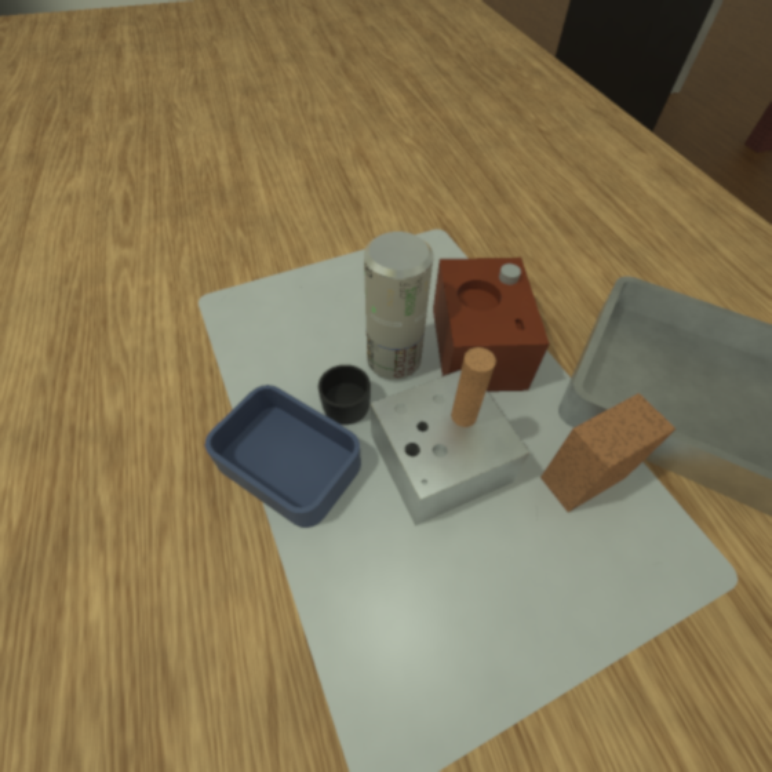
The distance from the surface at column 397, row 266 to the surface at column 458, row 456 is 14.6 cm.
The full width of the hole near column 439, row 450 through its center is 1.1 cm.
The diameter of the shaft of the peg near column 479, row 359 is 2.0 cm.
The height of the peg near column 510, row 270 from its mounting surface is 0.9 cm.
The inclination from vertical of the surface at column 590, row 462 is 0 degrees.
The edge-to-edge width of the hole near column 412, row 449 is 1.2 cm.
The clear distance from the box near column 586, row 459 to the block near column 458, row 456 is 2.3 cm.
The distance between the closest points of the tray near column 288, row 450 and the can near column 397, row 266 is 7.6 cm.
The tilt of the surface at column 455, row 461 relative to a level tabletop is 0 degrees.
